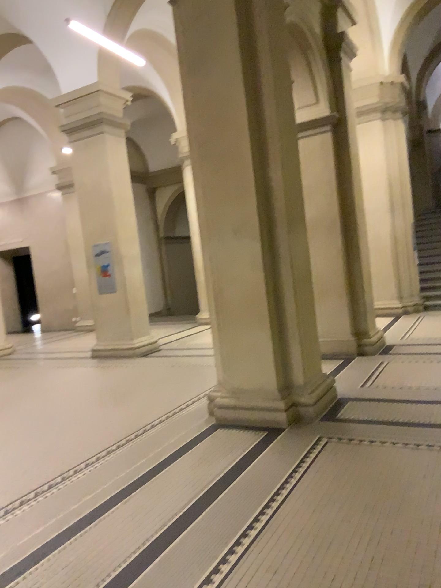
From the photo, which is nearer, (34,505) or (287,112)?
(34,505)

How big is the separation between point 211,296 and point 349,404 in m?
1.65

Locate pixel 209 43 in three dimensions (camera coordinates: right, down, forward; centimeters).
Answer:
(-9, -212, 426)

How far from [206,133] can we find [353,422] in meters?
2.81

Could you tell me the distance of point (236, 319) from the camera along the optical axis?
4.42 metres

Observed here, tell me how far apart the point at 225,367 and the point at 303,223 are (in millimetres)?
1545

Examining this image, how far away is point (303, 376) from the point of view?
444 centimetres

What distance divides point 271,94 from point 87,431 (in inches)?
139

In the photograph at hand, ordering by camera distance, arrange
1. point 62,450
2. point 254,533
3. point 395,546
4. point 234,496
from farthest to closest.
point 62,450 → point 234,496 → point 254,533 → point 395,546

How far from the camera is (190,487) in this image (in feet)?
10.6

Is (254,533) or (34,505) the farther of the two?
(34,505)

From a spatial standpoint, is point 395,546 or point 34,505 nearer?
point 395,546

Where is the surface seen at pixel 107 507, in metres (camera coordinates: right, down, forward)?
(-0.71, 1.39, 3.10)

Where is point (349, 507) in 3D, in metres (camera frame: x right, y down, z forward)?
(0.73, 1.24, 2.75)

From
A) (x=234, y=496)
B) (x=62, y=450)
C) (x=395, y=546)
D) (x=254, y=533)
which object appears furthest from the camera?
(x=62, y=450)

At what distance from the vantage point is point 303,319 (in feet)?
14.6

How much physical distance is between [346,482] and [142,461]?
61.8 inches

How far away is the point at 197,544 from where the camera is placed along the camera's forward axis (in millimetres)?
2557

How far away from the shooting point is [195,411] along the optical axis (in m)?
4.96

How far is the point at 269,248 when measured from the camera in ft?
14.1

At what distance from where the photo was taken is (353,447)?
3.59 meters

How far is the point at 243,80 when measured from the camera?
423cm

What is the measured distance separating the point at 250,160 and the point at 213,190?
0.42 metres
